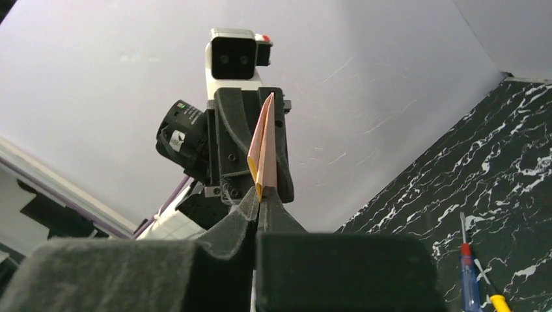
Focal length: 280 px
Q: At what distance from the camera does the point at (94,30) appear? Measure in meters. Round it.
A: Approximately 0.64 m.
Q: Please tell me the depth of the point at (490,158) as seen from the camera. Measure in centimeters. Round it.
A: Approximately 60 cm.
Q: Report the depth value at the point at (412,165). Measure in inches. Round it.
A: Approximately 30 in.
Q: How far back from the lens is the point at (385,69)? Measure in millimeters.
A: Approximately 731 mm.
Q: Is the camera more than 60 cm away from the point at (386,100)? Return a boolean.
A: True
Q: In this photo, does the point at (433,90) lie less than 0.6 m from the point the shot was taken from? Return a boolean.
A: False
